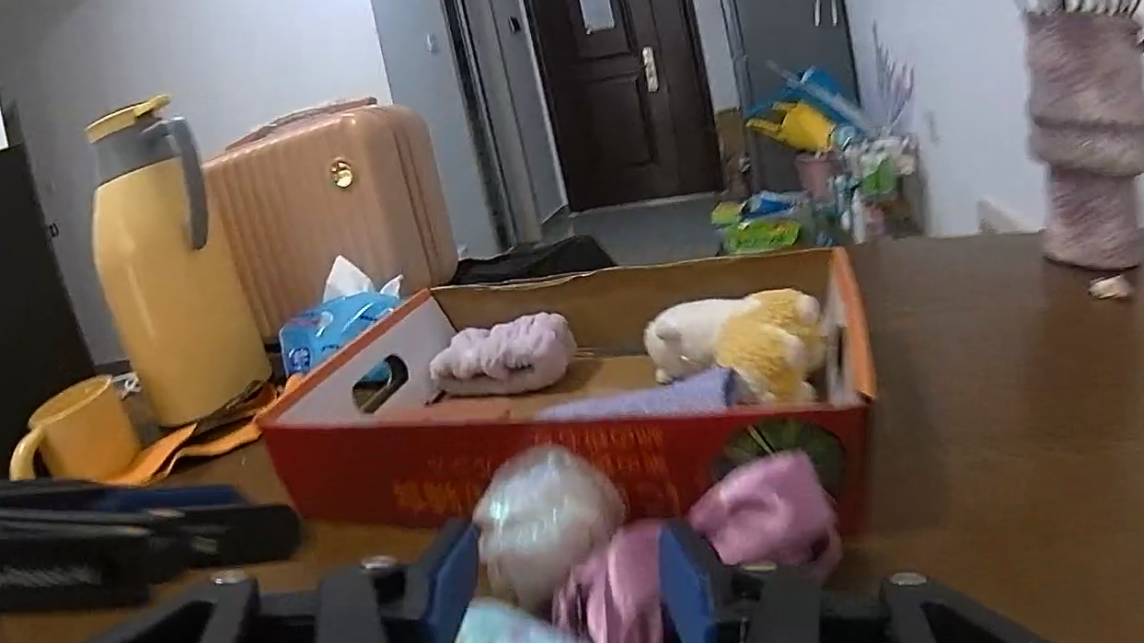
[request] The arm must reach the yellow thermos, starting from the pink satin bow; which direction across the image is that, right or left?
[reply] left
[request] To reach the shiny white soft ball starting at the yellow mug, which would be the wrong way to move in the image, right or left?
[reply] left
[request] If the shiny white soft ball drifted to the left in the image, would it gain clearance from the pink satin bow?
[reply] yes
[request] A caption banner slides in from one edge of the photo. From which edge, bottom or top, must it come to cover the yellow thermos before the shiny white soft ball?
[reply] top
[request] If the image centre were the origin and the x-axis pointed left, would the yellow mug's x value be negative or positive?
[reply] positive
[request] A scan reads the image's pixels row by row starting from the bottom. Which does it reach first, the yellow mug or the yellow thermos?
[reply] the yellow mug
